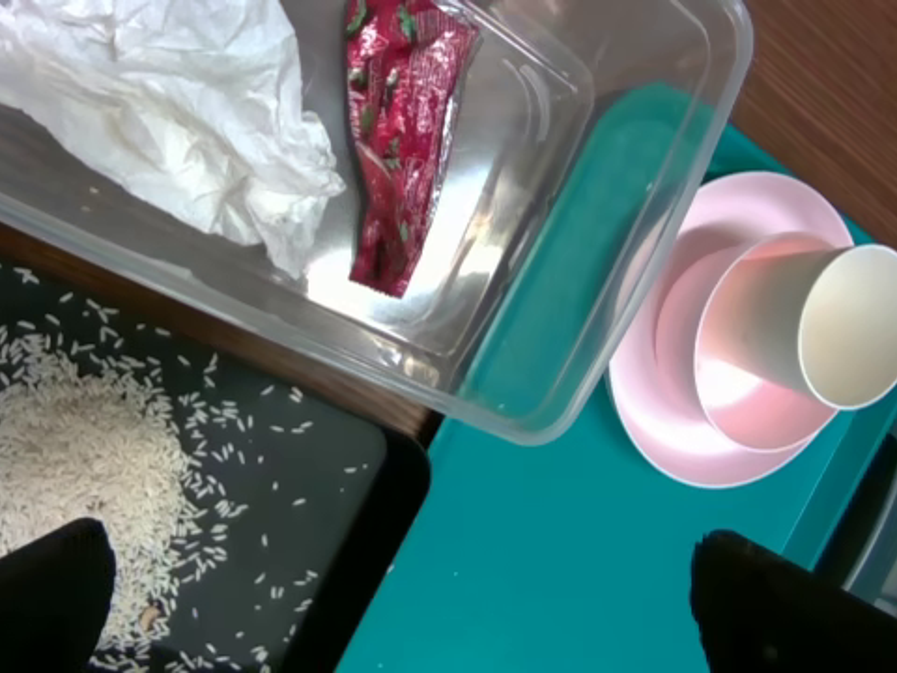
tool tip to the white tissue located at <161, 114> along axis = 18 centimeters.
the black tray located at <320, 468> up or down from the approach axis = Down.
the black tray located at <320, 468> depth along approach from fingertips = 18 centimeters.
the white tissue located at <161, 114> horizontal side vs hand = Left.
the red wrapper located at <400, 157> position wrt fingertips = Left by 0 centimeters; up by 3 centimeters; forward by 20 centimeters.
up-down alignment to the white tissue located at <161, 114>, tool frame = Up by 5 centimeters.
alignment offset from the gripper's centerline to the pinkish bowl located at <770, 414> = Right by 23 centimeters; down by 14 centimeters.
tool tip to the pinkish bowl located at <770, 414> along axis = 25 centimeters.
